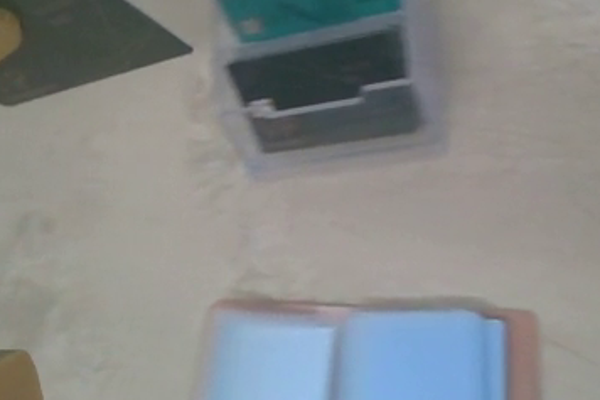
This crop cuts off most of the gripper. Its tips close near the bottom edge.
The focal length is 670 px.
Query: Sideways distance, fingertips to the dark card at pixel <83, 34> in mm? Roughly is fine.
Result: 87 millimetres left
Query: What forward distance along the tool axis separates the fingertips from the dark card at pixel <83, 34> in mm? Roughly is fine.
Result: ~122 millimetres
